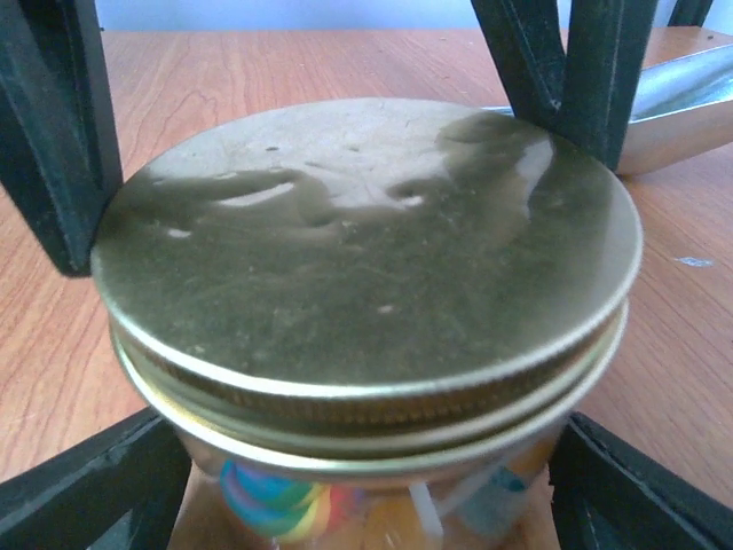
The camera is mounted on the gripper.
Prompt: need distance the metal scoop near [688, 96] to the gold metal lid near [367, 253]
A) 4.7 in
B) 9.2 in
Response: B

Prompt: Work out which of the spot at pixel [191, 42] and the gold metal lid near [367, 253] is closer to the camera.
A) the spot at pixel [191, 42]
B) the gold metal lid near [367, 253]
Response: B

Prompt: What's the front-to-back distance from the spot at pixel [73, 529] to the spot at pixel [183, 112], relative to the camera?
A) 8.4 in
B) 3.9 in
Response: A

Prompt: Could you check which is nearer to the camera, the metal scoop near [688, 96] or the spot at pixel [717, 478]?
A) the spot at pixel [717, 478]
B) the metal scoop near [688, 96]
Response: A

